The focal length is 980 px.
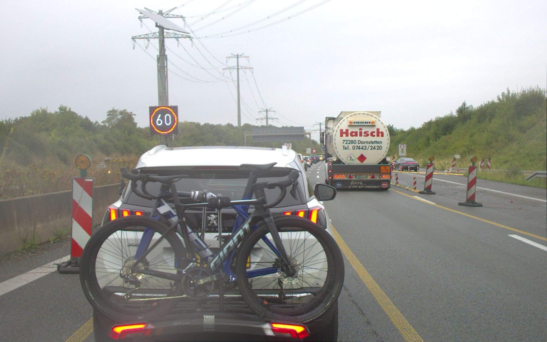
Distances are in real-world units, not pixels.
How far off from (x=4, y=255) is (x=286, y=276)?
825 cm

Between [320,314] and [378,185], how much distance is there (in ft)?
114

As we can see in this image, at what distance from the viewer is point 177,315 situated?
6.10 m

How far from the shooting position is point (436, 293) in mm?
10665

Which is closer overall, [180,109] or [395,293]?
[395,293]

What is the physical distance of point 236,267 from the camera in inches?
248

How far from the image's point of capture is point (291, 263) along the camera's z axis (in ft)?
20.9

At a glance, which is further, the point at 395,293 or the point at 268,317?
the point at 395,293

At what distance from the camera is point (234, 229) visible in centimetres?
664

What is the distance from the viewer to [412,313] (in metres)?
9.40

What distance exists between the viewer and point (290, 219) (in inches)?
262

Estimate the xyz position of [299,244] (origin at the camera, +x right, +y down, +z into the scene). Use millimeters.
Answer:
(190, 524, 6696)

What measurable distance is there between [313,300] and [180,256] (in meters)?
1.08

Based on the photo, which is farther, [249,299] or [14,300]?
[14,300]

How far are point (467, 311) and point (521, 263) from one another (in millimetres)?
4436

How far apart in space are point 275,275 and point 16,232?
889 cm

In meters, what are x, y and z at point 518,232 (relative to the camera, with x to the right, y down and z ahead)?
(4.90, 1.28, 19.34)

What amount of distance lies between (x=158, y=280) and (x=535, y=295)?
5698mm

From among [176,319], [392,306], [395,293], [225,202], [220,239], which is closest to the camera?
[176,319]

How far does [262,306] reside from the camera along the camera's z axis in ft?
19.9

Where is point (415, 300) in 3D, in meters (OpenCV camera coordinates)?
(1.49, 1.37, 10.16)

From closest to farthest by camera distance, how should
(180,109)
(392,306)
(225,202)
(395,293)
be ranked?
1. (225,202)
2. (392,306)
3. (395,293)
4. (180,109)

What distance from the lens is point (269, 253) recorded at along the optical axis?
6651mm
